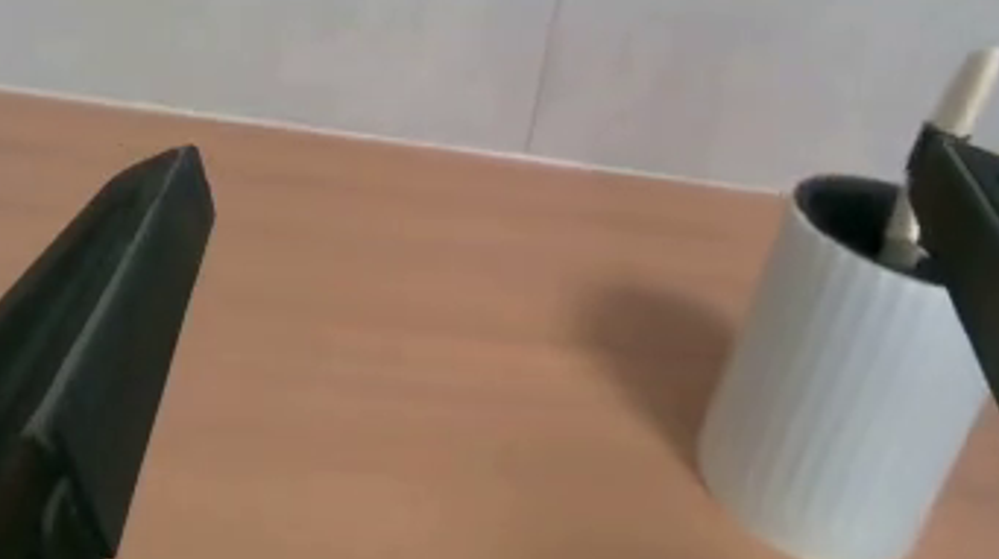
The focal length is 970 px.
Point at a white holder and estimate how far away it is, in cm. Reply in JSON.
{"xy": [853, 384], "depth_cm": 51.1}
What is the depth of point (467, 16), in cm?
96.1
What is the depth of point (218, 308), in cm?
67.3
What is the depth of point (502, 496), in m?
0.56
